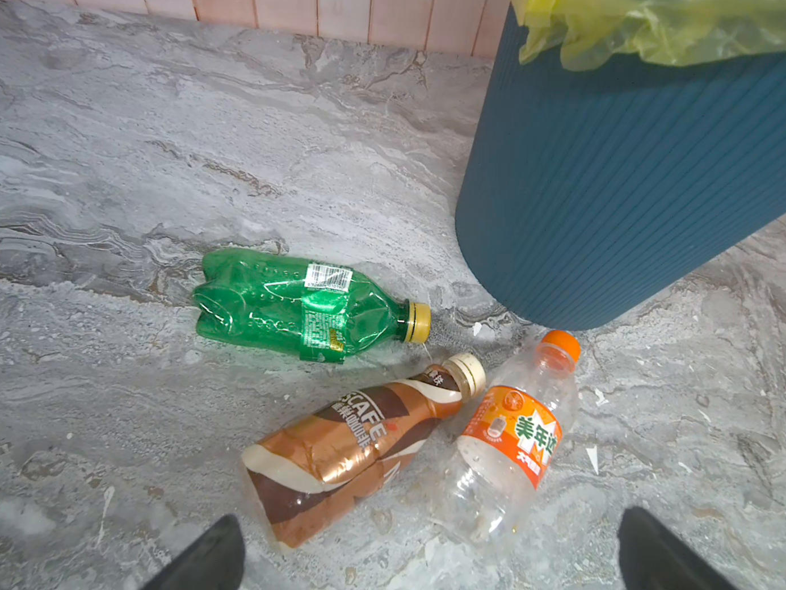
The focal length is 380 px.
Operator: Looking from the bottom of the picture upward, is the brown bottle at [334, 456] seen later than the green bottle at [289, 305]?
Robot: no
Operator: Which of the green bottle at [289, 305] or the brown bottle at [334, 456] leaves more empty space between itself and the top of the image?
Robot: the brown bottle
